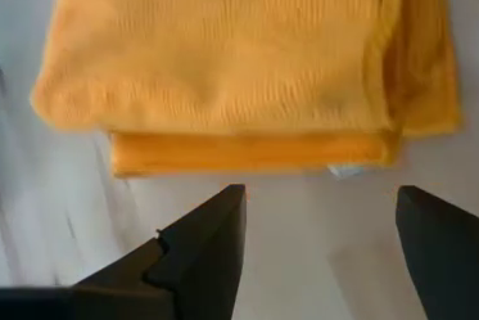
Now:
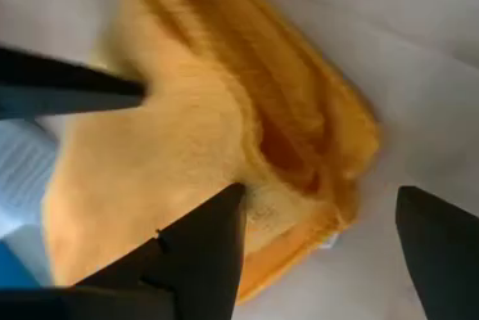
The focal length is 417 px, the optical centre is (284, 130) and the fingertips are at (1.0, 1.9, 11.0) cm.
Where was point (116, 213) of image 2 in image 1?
[165, 25]
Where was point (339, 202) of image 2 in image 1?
[389, 144]
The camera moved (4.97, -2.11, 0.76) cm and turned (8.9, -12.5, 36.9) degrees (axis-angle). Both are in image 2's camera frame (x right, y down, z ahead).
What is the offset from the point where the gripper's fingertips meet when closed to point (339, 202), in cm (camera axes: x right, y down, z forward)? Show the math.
Same point in image 1: (389, 144)
Lens distortion: small
Without the rotation = (389, 144) rotated by (-8.9, 12.5, -36.9) degrees = (494, 107)
Parallax in x = 494 - 339 = 155 px
Pixels from centre = 494 - 284 = 210 px
Depth = (focal length * move right - pixels from centre * move ahead) / parallax = (417 * 4.97 - 210 * 0.76) / 155 = (2072.49 - 159.6) / 155 = 1912.89 / 155 = 12.3 cm
Right of the camera = (x - centre x) * depth / focal length = (339 - 284) * 12.3 / 417 = 1.6 cm
Down from the camera = (y - centre y) * depth / focal length = (202 - 130) * 12.3 / 417 = 2.1 cm
From the fingertips = (right, down, depth) - fingertips = (1.6, 2.1, 12.3) - (1.0, 1.9, 11.0) = (0.6, 0.2, 1.3) cm
Would closing now pinch that exact spot? maybe
